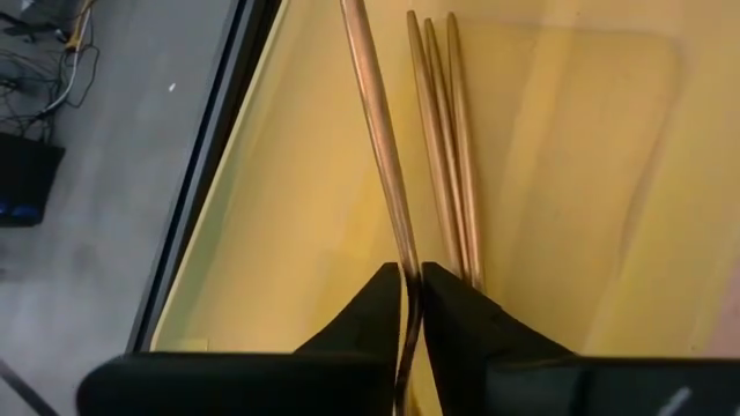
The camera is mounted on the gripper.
In terms of distance to the camera, between pixel 87,143 and pixel 412,154 the larger belongs to pixel 87,143.
Pixel 674,301 lies at roughly 0.117 m from the camera.
Pixel 415,45 and pixel 494,288 sit about 0.109 m from each other.
Pixel 494,288 lies at roughly 0.141 m from the camera.
Seen from the camera, pixel 35,216 lies further off than pixel 415,45 by about 1.763 m.
From where the picture was taken, pixel 21,212 is about 1.879 m away.
As the crow flies, pixel 674,301 to pixel 21,212 is 2.577 m.
A string stretched from pixel 35,216 to pixel 412,154 would measure 2.507 m.
